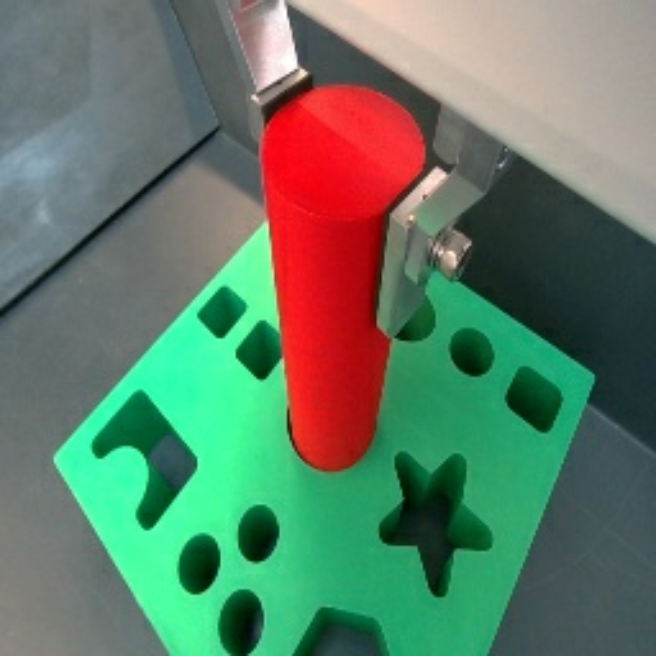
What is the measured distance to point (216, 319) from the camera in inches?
11.45

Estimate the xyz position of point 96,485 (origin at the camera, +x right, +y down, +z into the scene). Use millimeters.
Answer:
(-128, 67, 225)

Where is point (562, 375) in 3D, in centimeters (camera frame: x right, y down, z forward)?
(14.2, 2.1, 23.3)

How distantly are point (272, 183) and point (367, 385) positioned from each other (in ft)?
0.27

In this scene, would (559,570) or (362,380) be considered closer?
(362,380)

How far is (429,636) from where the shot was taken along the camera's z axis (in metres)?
0.18

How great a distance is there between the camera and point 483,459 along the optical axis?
215 mm

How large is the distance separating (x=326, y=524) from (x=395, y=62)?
0.563 feet

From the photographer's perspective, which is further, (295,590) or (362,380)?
(295,590)

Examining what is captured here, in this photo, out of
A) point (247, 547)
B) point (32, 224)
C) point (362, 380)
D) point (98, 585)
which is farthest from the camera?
point (32, 224)

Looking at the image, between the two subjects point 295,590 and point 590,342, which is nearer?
point 295,590

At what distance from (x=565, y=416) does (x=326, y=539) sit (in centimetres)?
14.2

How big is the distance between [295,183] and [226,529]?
151 mm

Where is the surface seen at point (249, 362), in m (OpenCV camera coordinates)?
(-0.049, 0.018, 0.277)

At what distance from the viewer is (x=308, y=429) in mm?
193

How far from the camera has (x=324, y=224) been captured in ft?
0.37

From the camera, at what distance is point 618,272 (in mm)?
233

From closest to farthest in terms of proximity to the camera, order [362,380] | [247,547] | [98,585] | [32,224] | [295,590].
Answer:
[362,380] → [295,590] → [247,547] → [98,585] → [32,224]

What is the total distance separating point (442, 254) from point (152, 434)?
23.4cm

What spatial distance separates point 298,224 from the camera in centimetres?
11.6

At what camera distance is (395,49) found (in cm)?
8.2

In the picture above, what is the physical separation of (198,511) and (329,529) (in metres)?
0.07

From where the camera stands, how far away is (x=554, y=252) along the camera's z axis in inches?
10.03
